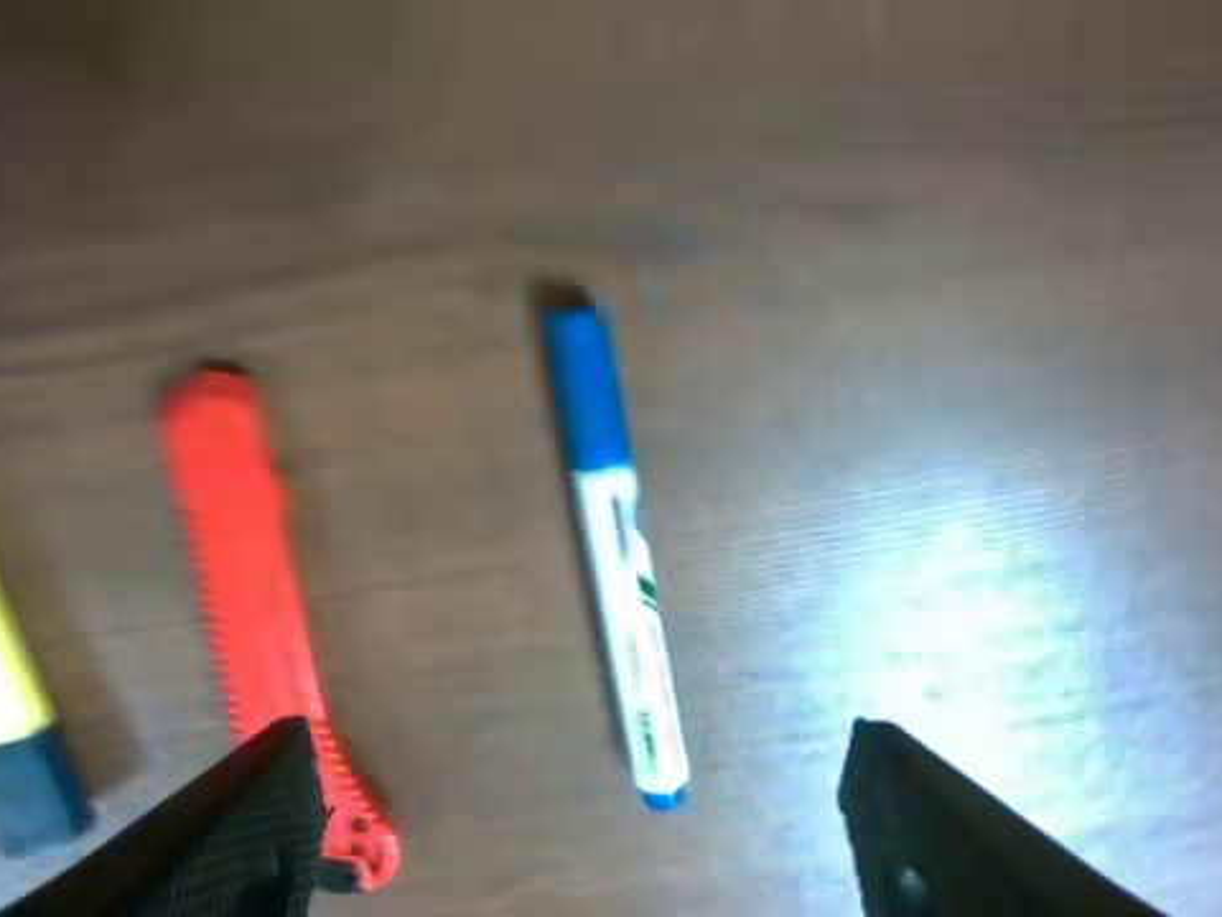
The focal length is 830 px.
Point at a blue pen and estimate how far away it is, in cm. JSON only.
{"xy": [576, 327], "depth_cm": 19.5}
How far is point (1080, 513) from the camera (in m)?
0.224
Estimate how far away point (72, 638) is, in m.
0.222
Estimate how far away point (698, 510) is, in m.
0.219
